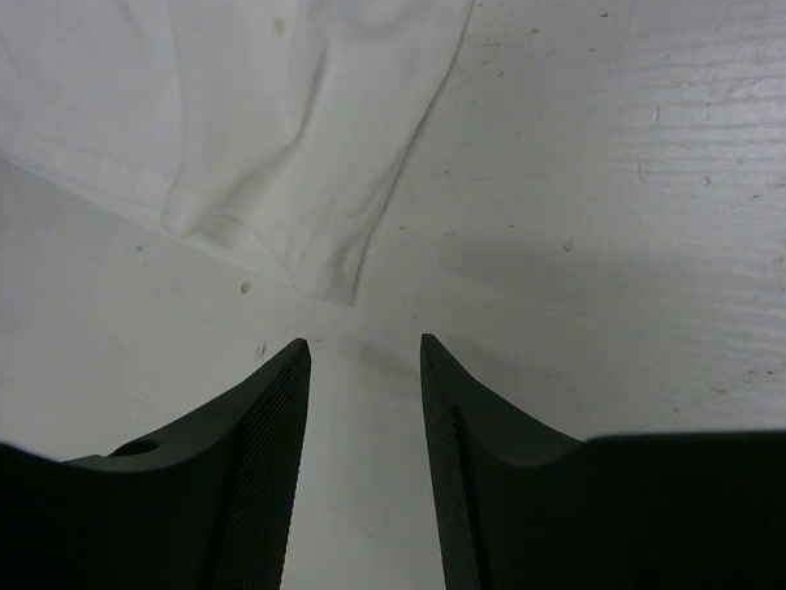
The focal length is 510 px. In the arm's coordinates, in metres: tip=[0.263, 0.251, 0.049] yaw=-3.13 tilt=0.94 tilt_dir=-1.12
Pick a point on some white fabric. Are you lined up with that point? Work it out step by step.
White fabric: pixel (236, 107)
Spot straight below the gripper: (414, 332)
Error right in the image ≈ -0.076 m
Error up in the image ≈ 0.088 m
Image right, in the arm's axes = (cos(yaw), sin(yaw)) = (cos(-3.13), sin(-3.13)) = (-1.000, -0.012)
Image up, in the arm's axes = (-sin(yaw), cos(yaw)) = (0.012, -1.000)
Move = error right * image right + error up * image up = -0.076 * (-1.000, -0.012) + 0.088 * (0.012, -1.000) = (0.077, -0.087) m
New position = tip + move = (0.263, 0.251) + (0.077, -0.087) = (0.340, 0.164) m
Distance to move = sqrt(0.077^2 + (-0.087)^2) = 0.116 m
Lined up (within 0.02 m)? 0.116 >= 0.02, so no
